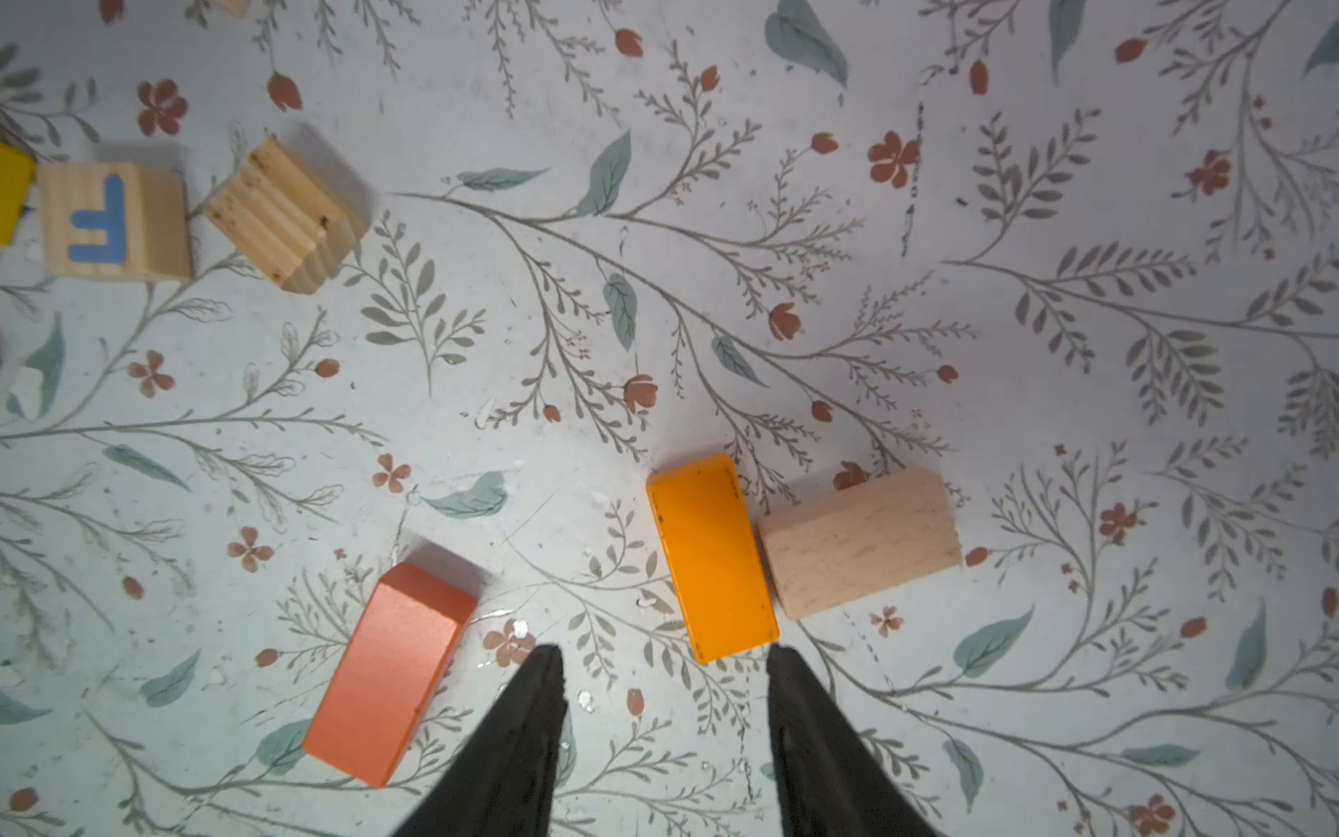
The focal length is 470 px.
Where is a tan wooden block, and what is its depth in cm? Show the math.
Position in the image: (867, 538)
Edges: (771, 572), (950, 509)
Size in pixels = √((950 − 771)² + (572 − 509)²) = 190 px
Actual size ≈ 6.0 cm
Depth = focal length × actual size / size in pixels = 470 × 6.0 / 190 = 14.8 cm
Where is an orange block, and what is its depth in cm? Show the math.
Position in the image: (415, 614)
Edges: (345, 652), (431, 694)
Size in pixels = √((431 − 345)² + (694 − 652)²) = 96 px
Actual size ≈ 3.0 cm
Depth = focal length × actual size / size in pixels = 470 × 3.0 / 96 = 14.7 cm
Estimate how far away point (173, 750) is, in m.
0.164
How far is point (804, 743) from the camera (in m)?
0.071
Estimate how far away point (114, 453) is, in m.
0.156
